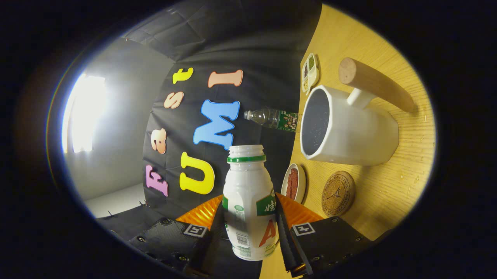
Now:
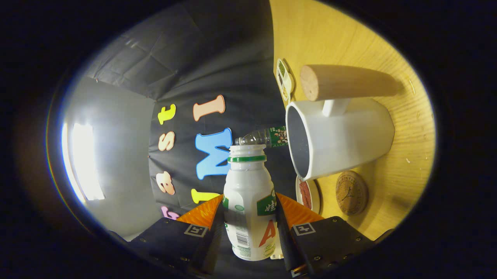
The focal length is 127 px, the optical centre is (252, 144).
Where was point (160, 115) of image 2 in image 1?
[176, 75]
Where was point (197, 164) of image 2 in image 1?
[196, 128]
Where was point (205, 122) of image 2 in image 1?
[217, 91]
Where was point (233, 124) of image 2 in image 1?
[244, 99]
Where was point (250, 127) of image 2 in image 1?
[260, 106]
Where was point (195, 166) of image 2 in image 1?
[194, 129]
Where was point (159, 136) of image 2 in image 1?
[167, 94]
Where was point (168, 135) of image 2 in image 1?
[177, 95]
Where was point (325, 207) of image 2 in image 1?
[307, 202]
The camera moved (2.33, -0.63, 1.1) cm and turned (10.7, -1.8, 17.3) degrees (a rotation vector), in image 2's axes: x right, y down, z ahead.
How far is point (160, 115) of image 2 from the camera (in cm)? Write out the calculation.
In image 1: (176, 75)
Lens distortion: too large to triangulate
Depth ≈ 94.1 cm
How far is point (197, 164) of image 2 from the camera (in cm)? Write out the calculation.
In image 1: (196, 128)
Lens distortion: too large to triangulate
Depth ≈ 78.1 cm
